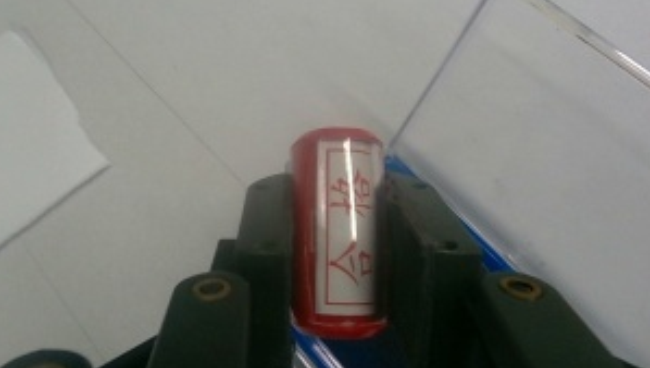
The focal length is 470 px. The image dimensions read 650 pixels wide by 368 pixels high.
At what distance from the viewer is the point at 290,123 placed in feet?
0.758

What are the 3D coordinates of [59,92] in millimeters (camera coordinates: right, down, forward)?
(-137, -47, 234)

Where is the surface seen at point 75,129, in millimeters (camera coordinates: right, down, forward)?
(-124, -27, 226)

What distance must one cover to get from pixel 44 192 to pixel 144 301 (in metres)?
0.073

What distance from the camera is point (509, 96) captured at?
0.241 m

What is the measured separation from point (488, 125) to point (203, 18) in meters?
0.160

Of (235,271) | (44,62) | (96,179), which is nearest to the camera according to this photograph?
(235,271)

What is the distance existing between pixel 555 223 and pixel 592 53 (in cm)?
10.0

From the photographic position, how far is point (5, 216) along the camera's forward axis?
0.207m

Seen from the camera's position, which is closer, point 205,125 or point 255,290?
point 255,290

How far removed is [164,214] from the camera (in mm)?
210

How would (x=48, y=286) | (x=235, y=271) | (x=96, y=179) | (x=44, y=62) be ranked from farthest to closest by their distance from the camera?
(x=44, y=62), (x=96, y=179), (x=48, y=286), (x=235, y=271)

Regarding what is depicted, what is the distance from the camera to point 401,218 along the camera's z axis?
0.089 meters

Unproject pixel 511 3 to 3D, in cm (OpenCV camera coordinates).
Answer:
(10.2, -9.9, 26.6)

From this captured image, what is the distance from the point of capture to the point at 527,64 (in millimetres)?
249

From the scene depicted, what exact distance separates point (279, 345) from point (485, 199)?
16.3 centimetres

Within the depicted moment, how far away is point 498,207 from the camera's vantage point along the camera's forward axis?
0.712 feet

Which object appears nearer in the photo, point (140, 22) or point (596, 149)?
point (596, 149)

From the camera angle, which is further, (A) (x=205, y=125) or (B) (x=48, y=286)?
(A) (x=205, y=125)

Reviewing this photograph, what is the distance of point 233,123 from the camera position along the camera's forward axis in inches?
9.06

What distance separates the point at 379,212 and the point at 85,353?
0.153m

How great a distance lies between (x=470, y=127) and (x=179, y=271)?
15.1cm

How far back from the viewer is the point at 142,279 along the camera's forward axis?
0.651 ft
